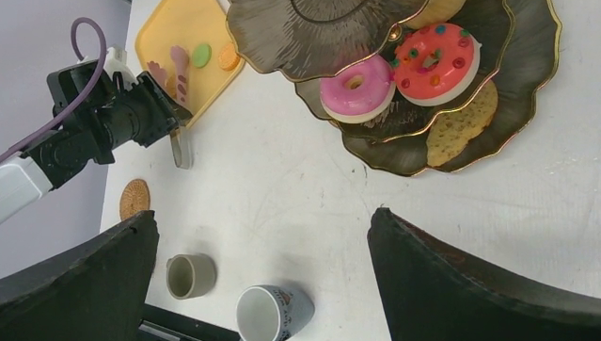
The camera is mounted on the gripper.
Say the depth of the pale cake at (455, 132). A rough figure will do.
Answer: I'd estimate 17 in.
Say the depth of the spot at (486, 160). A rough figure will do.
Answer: I'd estimate 17 in.
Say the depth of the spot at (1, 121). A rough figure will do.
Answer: I'd estimate 29 in.
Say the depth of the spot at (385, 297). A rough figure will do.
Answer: I'd estimate 5 in.
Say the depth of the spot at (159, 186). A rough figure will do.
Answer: I'd estimate 29 in.
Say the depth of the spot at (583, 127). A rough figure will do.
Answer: I'd estimate 16 in.
